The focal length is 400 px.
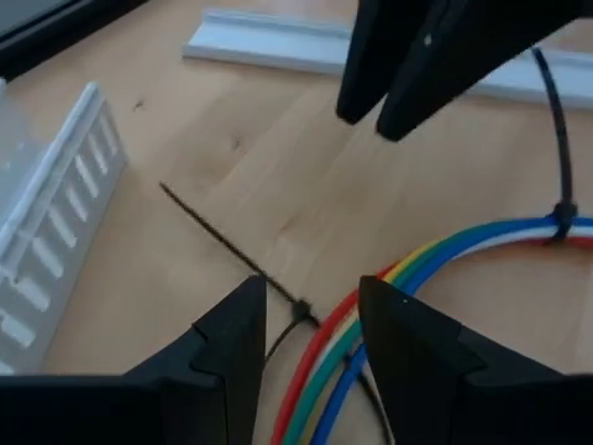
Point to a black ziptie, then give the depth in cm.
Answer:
(297,308), 16.2 cm

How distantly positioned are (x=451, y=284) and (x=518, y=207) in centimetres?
6.3

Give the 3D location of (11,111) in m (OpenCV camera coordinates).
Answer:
(-0.140, -0.054, 0.190)

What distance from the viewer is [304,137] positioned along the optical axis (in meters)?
0.229

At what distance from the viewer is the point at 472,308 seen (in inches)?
6.51

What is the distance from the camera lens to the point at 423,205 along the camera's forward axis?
200mm

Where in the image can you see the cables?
(342, 330)

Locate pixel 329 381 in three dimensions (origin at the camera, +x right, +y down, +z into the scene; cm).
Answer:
(1.2, 5.8, 14.6)

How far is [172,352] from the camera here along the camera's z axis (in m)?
0.065

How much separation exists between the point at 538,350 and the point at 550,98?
0.573 feet

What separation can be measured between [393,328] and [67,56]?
11.74 inches

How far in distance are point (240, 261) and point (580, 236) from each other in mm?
155

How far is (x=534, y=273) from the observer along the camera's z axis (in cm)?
17.7

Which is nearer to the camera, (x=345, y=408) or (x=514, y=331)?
(x=345, y=408)

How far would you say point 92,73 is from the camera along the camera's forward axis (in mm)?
262

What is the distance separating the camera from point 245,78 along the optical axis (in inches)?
10.38

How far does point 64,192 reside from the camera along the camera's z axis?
15.8 cm

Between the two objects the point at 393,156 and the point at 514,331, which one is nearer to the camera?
the point at 514,331

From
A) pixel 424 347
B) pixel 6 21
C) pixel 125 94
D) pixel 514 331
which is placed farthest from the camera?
pixel 6 21
